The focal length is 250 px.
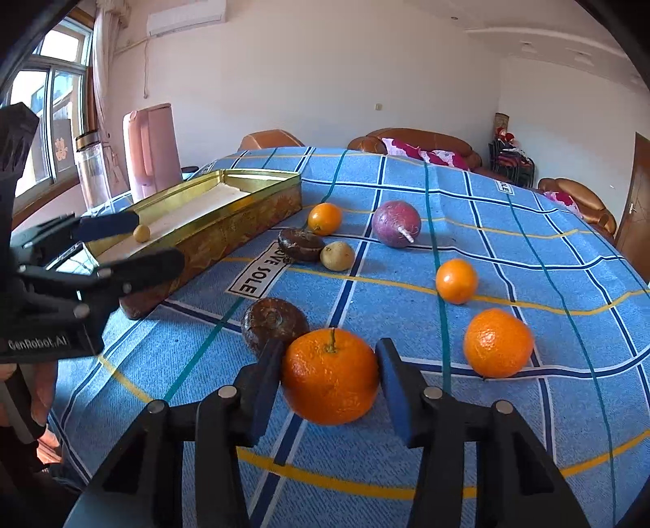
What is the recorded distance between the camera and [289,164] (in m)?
0.437

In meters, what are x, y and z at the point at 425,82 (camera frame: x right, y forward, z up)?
(1.254, 2.264, 2.533)

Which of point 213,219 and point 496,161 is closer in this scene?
point 213,219

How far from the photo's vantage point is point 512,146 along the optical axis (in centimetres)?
254.9

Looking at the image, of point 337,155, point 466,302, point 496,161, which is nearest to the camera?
point 466,302

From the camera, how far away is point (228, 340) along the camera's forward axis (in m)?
0.154

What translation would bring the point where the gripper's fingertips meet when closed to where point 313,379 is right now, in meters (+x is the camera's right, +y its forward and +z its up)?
(-0.007, -0.036, -0.003)

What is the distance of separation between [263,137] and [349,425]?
1.572 meters

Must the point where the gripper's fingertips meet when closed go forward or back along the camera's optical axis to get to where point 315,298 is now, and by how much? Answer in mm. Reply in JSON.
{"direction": "forward", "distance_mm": 61}

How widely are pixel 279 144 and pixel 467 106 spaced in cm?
323.9

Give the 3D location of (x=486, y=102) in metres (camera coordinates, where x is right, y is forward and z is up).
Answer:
(2.538, 2.623, 2.834)

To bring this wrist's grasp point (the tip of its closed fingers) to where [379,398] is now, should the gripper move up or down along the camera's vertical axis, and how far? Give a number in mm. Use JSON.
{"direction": "down", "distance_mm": 28}

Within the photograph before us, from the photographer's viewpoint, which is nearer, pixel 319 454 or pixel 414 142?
pixel 319 454

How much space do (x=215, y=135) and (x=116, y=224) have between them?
246.0cm

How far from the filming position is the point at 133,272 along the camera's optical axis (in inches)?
3.49

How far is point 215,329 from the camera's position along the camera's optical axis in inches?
6.37

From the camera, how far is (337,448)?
0.328 feet

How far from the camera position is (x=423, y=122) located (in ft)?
8.513

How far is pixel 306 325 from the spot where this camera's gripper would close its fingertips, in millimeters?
23

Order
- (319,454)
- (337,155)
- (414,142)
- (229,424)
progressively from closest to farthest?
(229,424)
(319,454)
(337,155)
(414,142)

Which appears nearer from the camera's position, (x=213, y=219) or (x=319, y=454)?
(x=319, y=454)

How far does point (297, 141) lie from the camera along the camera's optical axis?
4.323 ft

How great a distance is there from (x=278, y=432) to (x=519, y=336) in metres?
0.141

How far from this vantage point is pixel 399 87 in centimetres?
224.1

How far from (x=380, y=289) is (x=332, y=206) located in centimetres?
12.1

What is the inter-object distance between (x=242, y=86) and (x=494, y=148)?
3.522 meters

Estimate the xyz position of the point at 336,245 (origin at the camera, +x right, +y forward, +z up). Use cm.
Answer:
(0.7, 21.2, 2.9)
